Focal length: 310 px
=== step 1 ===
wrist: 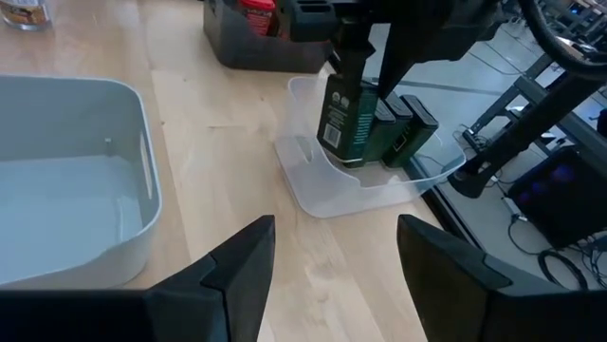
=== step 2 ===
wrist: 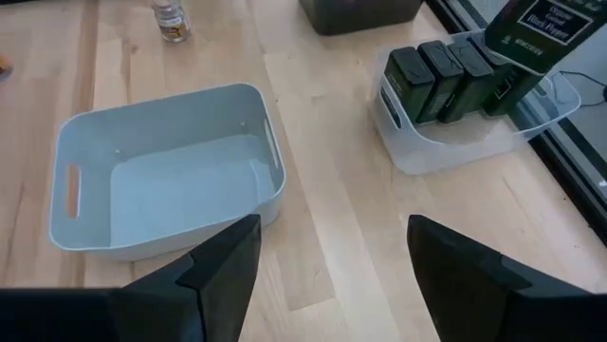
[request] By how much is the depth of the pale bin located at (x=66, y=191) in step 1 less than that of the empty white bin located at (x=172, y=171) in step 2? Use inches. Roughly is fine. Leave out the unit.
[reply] 4
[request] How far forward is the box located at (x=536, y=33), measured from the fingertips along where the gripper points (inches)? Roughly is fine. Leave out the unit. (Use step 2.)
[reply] 8
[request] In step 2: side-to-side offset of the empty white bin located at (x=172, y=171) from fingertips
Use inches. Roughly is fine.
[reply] 7 to the left
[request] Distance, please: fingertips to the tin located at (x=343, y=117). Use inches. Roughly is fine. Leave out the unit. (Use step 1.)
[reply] 9
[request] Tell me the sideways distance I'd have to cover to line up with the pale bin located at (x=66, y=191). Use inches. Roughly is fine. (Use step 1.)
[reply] 8 to the left
